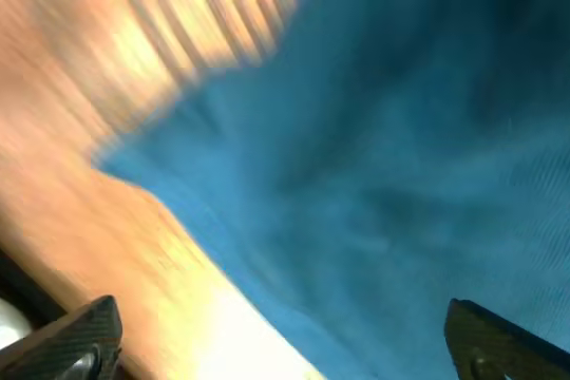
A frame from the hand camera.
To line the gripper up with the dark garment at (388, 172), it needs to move 3.4 centimetres to the right.
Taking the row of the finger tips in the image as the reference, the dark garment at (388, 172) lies above it.
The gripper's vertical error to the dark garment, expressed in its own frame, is 2.7 centimetres up.
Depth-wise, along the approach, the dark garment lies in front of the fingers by 3.8 centimetres.
